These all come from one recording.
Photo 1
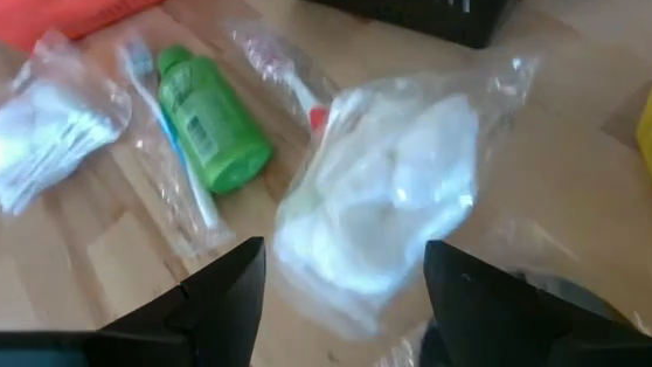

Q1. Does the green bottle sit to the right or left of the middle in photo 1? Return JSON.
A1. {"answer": "left"}

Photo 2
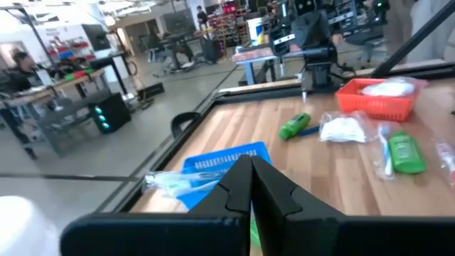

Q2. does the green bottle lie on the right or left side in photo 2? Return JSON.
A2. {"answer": "right"}

